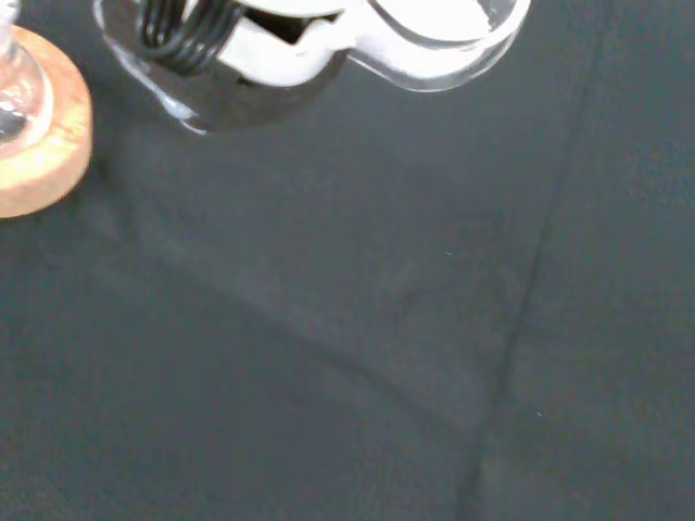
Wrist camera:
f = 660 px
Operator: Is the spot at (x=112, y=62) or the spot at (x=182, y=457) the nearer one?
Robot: spot at (x=182, y=457)
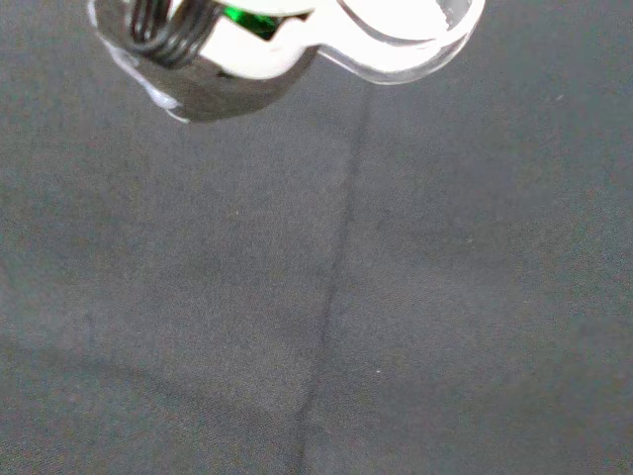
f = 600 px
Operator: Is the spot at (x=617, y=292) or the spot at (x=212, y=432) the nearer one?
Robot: spot at (x=212, y=432)
